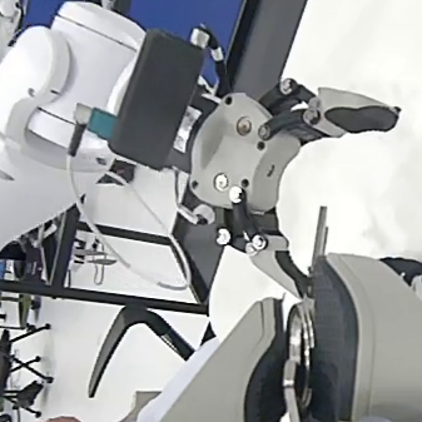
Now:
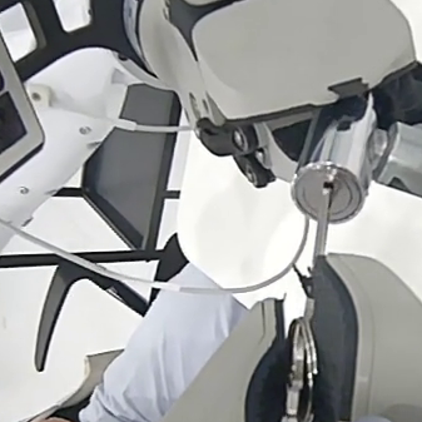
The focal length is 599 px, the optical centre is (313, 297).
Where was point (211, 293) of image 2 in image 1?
hidden
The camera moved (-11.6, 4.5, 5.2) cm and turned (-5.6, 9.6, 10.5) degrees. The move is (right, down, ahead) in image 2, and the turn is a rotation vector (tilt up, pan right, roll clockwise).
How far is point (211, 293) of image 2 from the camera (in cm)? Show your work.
Same point in image 1: hidden, so can't triangulate
Depth by eye ≈ 80.5 cm
